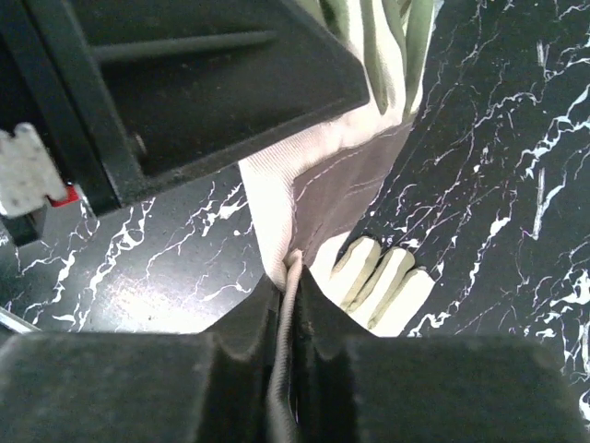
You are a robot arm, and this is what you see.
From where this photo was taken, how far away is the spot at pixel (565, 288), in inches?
16.1 in
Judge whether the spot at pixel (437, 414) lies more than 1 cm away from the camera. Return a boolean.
true
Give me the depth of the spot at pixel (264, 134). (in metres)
0.083 m
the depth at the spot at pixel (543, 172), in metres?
0.404 m
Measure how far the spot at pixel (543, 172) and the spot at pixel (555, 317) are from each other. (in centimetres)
16.6 cm
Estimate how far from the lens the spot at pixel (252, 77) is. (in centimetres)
8.3 cm
